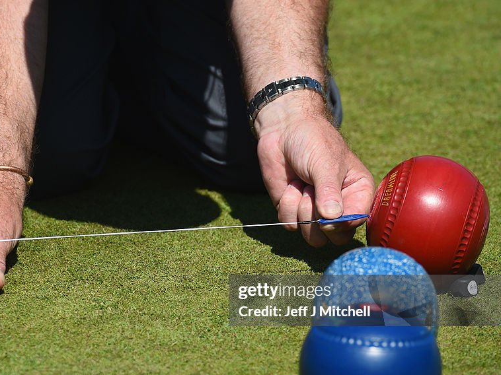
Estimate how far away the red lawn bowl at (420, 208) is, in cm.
413.0
